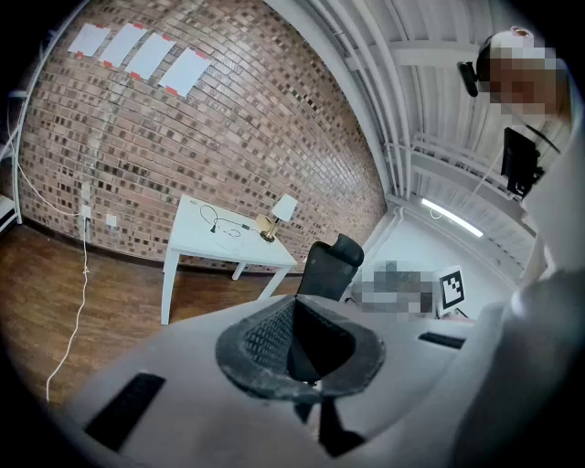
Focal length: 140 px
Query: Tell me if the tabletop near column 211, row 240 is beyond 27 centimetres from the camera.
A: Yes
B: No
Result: A: Yes
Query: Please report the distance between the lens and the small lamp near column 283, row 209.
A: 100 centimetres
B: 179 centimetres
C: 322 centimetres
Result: A: 100 centimetres
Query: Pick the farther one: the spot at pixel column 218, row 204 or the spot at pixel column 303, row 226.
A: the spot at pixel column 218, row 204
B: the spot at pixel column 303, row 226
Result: B: the spot at pixel column 303, row 226
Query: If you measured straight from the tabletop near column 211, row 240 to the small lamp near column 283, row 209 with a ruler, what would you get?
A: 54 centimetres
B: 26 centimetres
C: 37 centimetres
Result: A: 54 centimetres
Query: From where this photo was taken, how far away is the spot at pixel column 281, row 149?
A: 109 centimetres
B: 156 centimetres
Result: A: 109 centimetres
